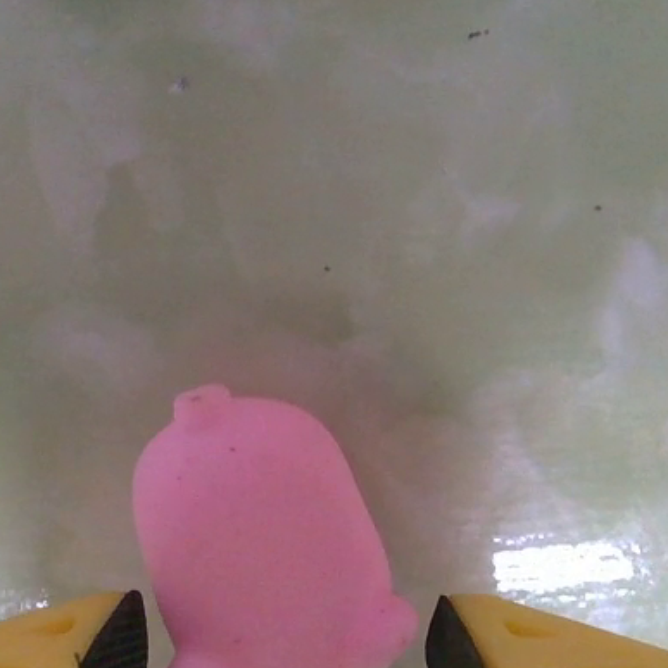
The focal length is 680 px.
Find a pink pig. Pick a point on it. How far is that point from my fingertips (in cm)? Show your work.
Where the fingertips would meet: pixel (289, 584), depth: about 9.5 cm
Pink pig: pixel (264, 553), depth: about 8.0 cm
Ahead = object depth - fingertip depth = 8.0 - 9.5 = -1.5 cm
Right of the fingertips: about -0.3 cm
Down from the fingertips: about -0.9 cm
Straight-line distance = sqrt(ahead^2 + right^2 + down^2) = sqrt((-1.5)^2 + (-0.3)^2 + (-0.9)^2) = 1.8 cm
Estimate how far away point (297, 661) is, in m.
0.081
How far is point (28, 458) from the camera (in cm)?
10.3
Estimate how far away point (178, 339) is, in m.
0.101
